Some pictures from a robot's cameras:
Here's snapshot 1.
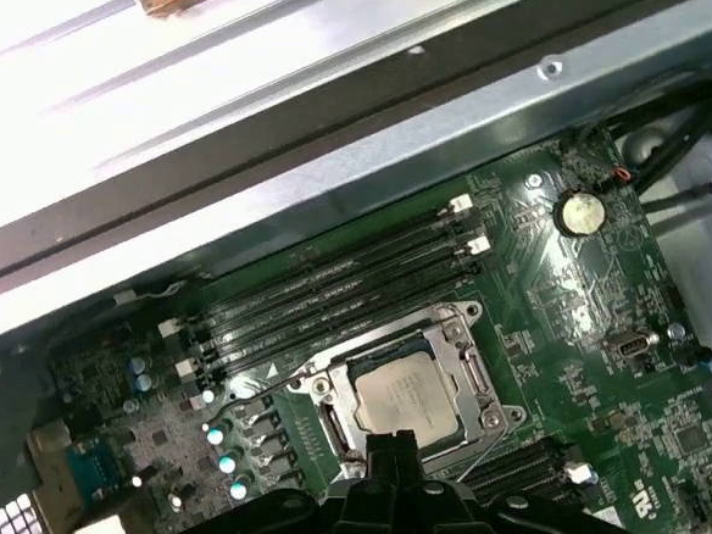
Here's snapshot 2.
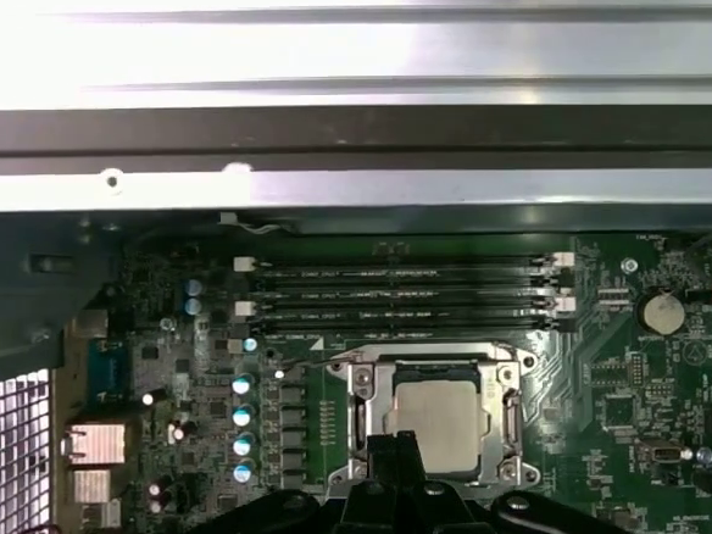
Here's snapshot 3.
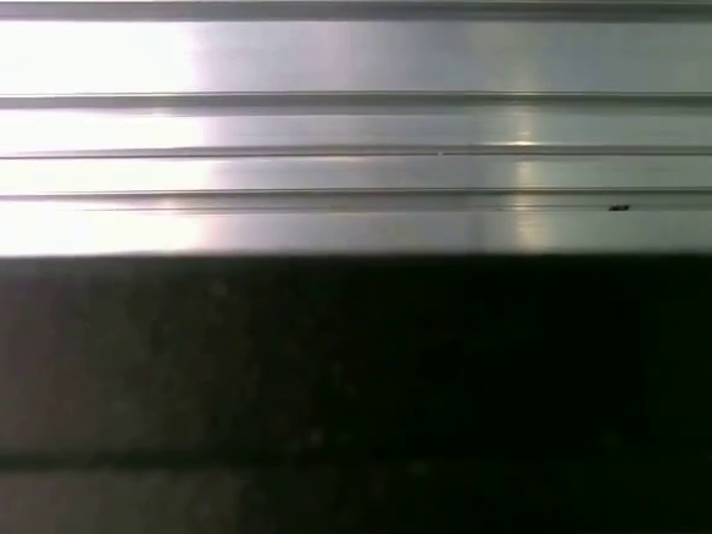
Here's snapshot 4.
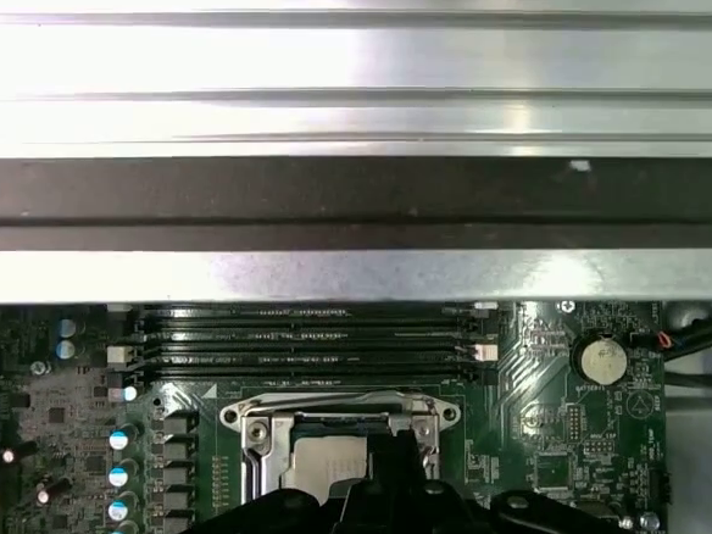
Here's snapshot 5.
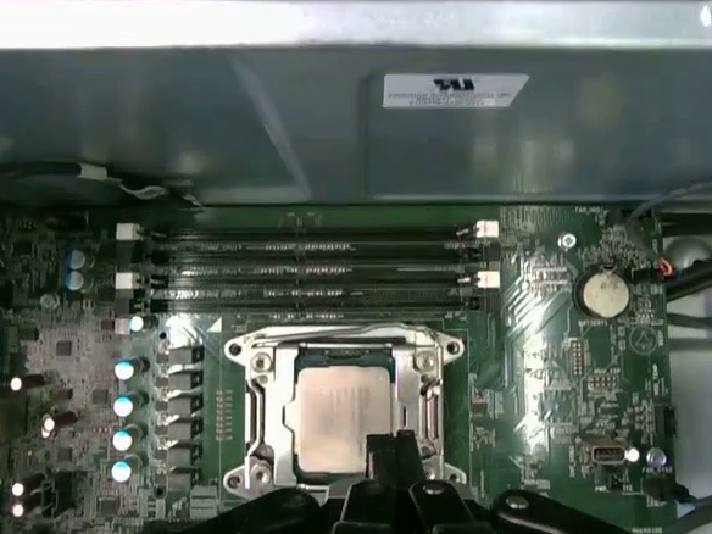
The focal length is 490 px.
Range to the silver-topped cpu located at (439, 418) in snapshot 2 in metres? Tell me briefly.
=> Roughly 0.226 m from the viewpoint.
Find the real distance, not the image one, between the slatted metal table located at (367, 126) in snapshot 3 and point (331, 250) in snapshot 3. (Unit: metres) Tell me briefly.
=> I get 0.053 m.
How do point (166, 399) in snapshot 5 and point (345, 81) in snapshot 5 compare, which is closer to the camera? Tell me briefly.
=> Point (345, 81) in snapshot 5, it seems.
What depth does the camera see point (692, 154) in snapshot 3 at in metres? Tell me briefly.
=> I'd estimate 0.199 m.
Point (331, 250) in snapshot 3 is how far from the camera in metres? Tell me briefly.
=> Around 0.196 m.
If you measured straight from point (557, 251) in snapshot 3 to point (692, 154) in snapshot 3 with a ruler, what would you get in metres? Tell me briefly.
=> About 0.073 m.
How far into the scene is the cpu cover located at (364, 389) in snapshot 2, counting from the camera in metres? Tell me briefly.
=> About 0.231 m.
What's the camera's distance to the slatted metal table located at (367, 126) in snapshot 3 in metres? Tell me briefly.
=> I'd estimate 0.198 m.
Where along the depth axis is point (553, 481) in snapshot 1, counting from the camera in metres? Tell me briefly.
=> About 0.229 m from the camera.
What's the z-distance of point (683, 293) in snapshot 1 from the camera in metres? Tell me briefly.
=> Roughly 0.244 m from the viewpoint.
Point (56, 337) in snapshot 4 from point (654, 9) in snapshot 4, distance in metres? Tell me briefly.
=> About 0.322 m apart.
